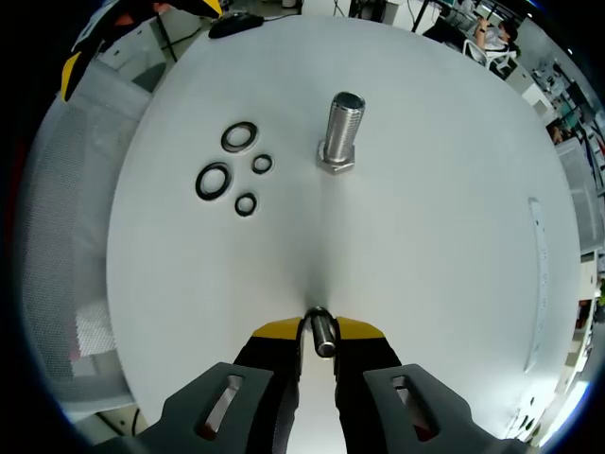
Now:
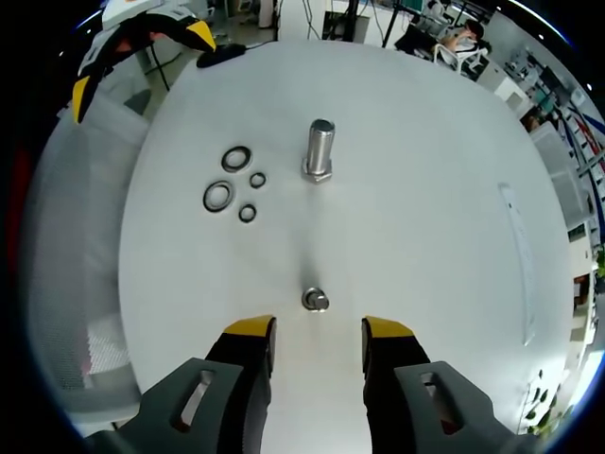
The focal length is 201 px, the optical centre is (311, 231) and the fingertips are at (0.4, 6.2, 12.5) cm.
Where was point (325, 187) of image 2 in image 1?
[345, 179]
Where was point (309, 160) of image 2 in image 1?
[328, 144]
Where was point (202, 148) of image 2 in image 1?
[203, 124]
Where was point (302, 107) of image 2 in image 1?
[323, 83]
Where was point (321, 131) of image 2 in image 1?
[347, 108]
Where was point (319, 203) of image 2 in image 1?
[336, 198]
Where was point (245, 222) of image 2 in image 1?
[242, 214]
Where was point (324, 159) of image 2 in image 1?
[347, 144]
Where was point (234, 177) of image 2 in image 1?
[235, 158]
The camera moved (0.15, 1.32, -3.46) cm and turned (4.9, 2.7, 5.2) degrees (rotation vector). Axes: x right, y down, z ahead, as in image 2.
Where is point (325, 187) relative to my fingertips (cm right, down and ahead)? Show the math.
Same point in image 1: (345, 179)
Lens distortion: small
Corrected for the turn = (345, 179) rotated by (-4.9, -2.7, -5.2) degrees = (331, 195)
Disparity in y = 195 − 187 = 8 px, too small to triangulate
Depth ≈ 19.5 cm
Right of the camera = (x − centre x) × depth ÷ focal length = (325 − 311) × 19.5 ÷ 201 = 1.4 cm
Down from the camera = (y − centre y) × depth ÷ focal length = (187 − 231) × 19.5 ÷ 201 = -4.3 cm
Offset = (right, down, depth) − fingertips = (1.4, -4.3, 19.5) − (0.4, 6.2, 12.5) = (1.0, -10.5, 7.0) cm
Would closing now pinch that exact spot? no
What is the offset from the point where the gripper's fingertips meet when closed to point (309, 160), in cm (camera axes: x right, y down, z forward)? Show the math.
Same point in image 1: (328, 144)
Lens distortion: small
Corrected for the turn = (328, 144) rotated by (-4.9, -2.7, -5.2) degrees = (311, 163)
Disparity in y = 163 − 160 = 3 px, too small to triangulate
Depth ≈ 17.4 cm
Right of the camera ≈ -0.2 cm
Down from the camera ≈ -6.4 cm
Offset = (right, down, depth) − fingertips = (-0.2, -6.4, 17.4) − (0.4, 6.2, 12.5) = (-0.6, -12.6, 4.9) cm
Would closing now pinch that exact spot? no
